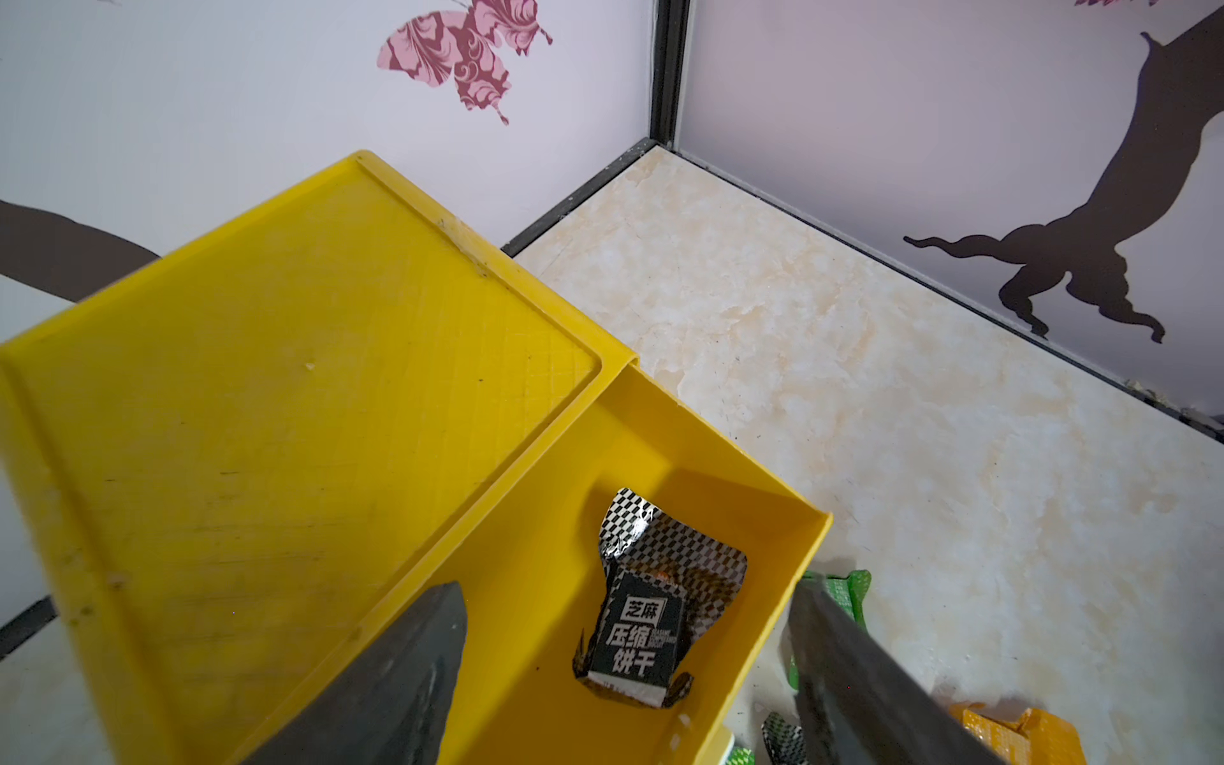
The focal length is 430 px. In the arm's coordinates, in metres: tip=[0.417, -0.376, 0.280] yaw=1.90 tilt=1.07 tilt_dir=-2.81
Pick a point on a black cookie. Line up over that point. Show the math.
Black cookie: pixel (639, 636)
Where the gripper would land: (618, 639)
Error right in the image: about 0.009 m
Error up in the image: about 0.001 m
Image right, in the arm's axes = (cos(yaw), sin(yaw)) = (cos(1.90), sin(1.90)) = (-0.323, 0.946)
Image up, in the arm's axes = (-sin(yaw), cos(yaw)) = (-0.946, -0.323)
Move = error right * image right + error up * image up = 0.009 * (-0.323, 0.946) + 0.001 * (-0.946, -0.323) = (-0.004, 0.008) m
Target = tip + move = (0.417, -0.376) + (-0.004, 0.008) = (0.413, -0.368) m
Length of the move = sqrt((-0.004)^2 + 0.008^2) = 0.009 m
Lined up already (within 0.02 m)? 0.009 < 0.02, so yes
